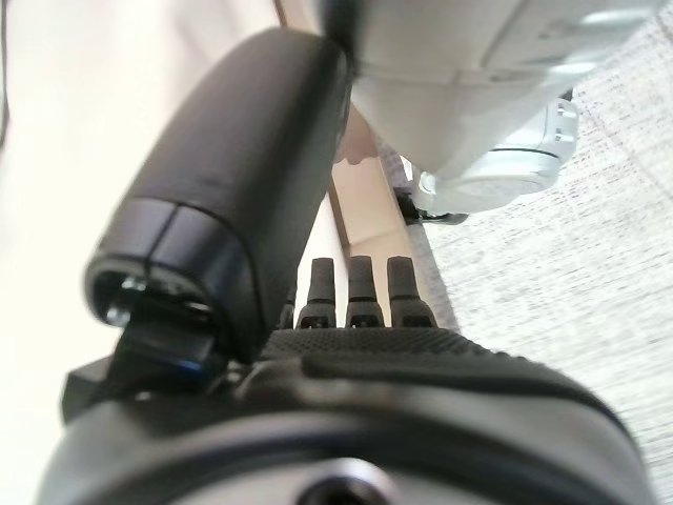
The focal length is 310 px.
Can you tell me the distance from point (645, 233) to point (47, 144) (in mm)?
813

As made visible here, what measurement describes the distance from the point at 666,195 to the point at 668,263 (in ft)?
0.358

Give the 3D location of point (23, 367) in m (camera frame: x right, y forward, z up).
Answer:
(-0.270, 0.296, -0.110)

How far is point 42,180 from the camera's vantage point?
0.960ft

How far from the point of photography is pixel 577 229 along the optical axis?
53.4 centimetres

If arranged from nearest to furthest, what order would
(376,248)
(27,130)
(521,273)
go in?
(27,130), (376,248), (521,273)

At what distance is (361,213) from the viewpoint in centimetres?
40.7

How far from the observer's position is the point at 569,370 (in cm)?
54.4

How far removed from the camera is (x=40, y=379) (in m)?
0.295

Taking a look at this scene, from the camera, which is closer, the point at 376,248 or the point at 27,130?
the point at 27,130

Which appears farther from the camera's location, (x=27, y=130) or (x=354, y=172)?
(x=354, y=172)

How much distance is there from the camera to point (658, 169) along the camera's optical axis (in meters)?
0.496

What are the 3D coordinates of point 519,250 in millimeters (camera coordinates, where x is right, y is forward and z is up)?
(368, 560, 0)

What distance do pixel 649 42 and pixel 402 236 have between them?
1.762 ft

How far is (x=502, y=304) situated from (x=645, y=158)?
0.320m

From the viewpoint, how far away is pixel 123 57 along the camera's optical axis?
321 mm

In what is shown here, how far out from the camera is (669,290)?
1.630 feet

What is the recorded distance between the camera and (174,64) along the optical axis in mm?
334

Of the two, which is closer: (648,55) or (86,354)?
(86,354)

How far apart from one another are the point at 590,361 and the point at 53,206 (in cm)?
78.5

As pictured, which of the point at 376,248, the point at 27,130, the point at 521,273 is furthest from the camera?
the point at 521,273

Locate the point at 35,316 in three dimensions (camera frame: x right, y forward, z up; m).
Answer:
(-0.257, 0.296, -0.061)

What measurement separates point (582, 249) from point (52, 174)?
73.8 centimetres
